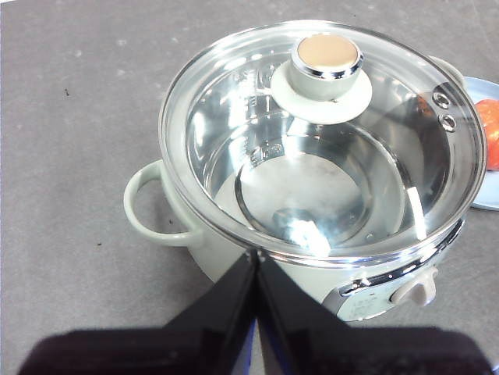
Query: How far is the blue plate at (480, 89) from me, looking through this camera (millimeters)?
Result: Approx. 468 mm.
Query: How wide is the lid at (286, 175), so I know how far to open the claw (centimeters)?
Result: Approx. 22.8 cm.
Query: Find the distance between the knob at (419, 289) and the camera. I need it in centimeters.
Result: Approx. 24.5 cm.
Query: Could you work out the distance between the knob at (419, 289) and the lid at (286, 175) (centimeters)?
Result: Approx. 16.3 cm.
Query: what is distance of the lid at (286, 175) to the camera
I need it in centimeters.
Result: Approx. 36.0 cm.
